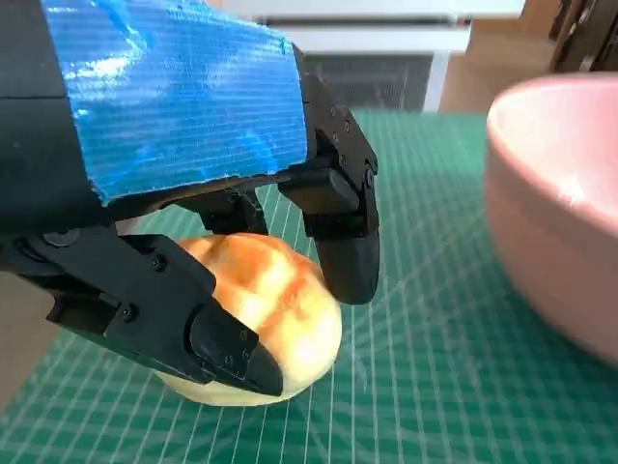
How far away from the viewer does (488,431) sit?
0.521 feet

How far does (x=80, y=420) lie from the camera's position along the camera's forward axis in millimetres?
162

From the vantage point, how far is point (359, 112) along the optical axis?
1.421ft

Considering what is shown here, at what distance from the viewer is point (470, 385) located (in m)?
0.175

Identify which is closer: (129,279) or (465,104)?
(129,279)

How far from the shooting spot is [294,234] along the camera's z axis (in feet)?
0.856

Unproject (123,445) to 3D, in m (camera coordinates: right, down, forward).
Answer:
(-0.076, 0.087, 0.155)

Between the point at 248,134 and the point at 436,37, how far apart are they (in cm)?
103.8

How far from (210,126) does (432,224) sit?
0.756 ft

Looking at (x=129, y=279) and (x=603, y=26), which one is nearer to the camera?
(x=129, y=279)

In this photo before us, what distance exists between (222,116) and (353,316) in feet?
0.524

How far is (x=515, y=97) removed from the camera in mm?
206

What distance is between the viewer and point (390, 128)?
402 mm

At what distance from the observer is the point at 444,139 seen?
0.378 m

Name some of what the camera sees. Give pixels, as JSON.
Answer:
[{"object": "roll", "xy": [271, 309]}]

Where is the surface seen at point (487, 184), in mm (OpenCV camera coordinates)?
(85, -24, 179)

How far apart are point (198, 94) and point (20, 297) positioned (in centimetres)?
21.9

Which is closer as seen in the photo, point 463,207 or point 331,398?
point 331,398
